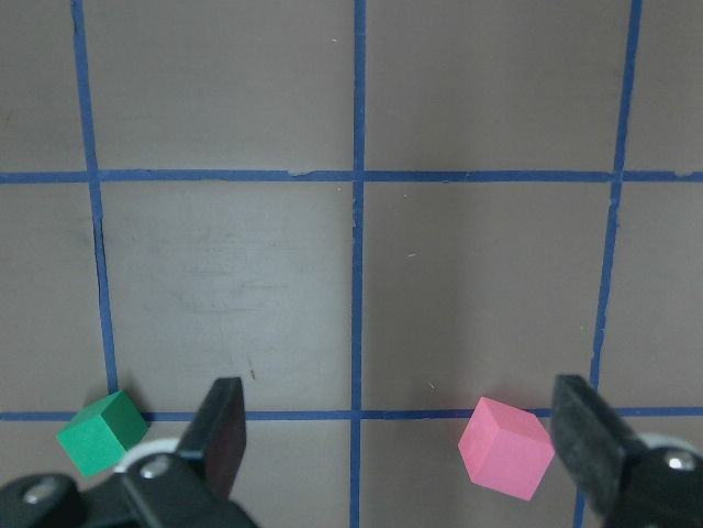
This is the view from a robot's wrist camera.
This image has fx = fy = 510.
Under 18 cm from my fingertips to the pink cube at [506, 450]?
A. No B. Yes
A. No
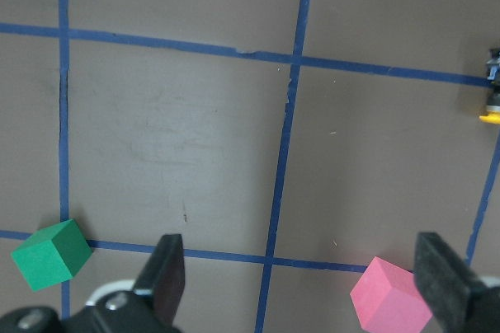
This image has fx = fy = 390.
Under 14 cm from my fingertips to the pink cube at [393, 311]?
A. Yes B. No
B. No
